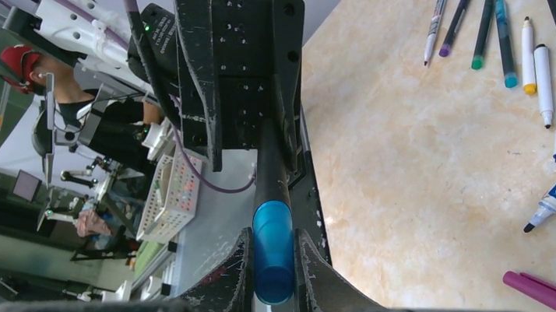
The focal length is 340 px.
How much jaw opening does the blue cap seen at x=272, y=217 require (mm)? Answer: about 13 mm
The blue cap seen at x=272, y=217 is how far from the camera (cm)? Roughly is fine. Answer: about 13 cm
